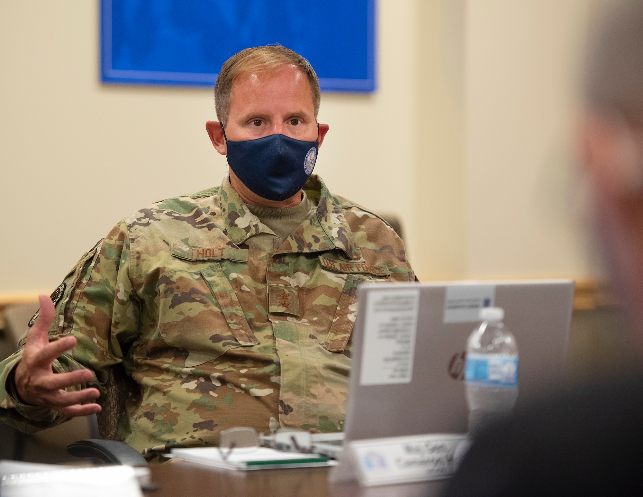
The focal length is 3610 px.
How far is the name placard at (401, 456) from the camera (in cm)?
531.7
